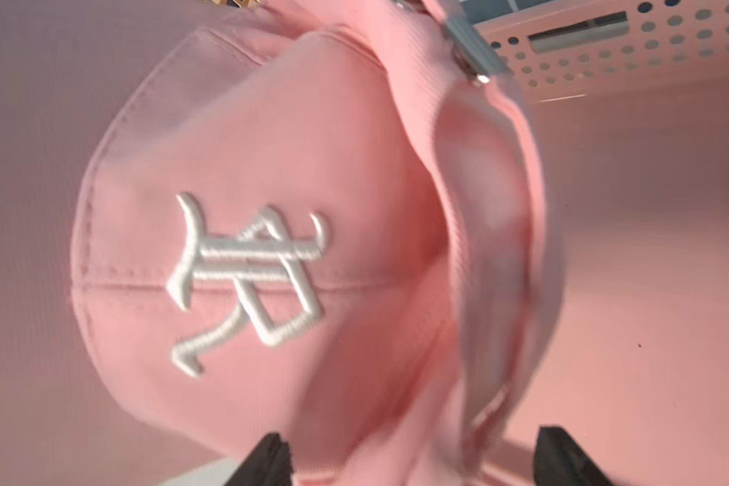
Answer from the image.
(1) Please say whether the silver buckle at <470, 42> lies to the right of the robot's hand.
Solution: yes
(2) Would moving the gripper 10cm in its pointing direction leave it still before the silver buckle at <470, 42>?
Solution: no
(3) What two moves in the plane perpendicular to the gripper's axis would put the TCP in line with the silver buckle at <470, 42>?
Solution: 1.6cm to the right, 7.7cm up
